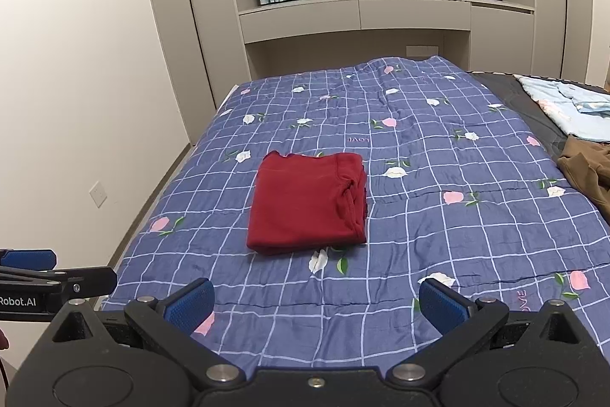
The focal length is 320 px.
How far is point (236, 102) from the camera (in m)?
1.176
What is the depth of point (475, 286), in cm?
40.8
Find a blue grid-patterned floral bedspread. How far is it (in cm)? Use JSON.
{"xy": [467, 198], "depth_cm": 55.4}
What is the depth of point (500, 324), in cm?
7.5
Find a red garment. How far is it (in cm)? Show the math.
Position in the image: (309, 202)
Endpoints: (252, 202), (366, 204)
Apparent size = √((366 - 252)² + (204 - 202)²) = 114 px
True size ≈ 19.4 cm
Distance = focal length · true size / apparent size = 320 · 19.4 / 114 = 54.5 cm
